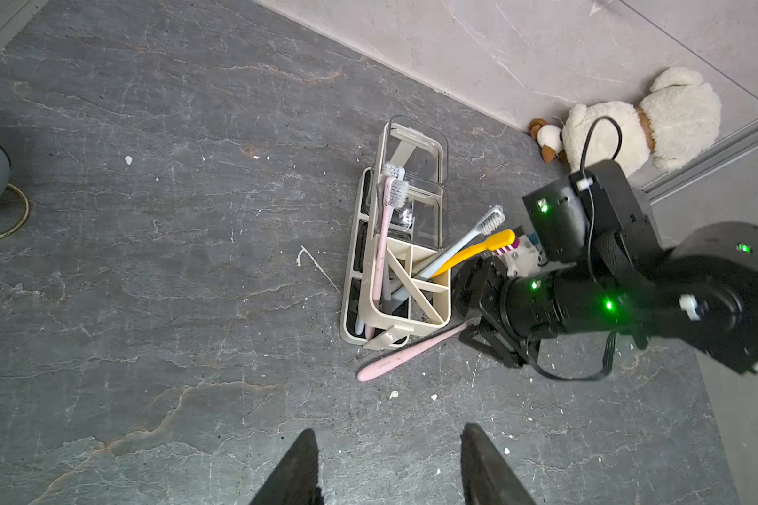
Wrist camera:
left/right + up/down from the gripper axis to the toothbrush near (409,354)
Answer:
right 2.3 centimetres, then down 16.9 centimetres
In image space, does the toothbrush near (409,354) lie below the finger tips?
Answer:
no
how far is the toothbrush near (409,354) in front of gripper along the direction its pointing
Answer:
23.5 centimetres
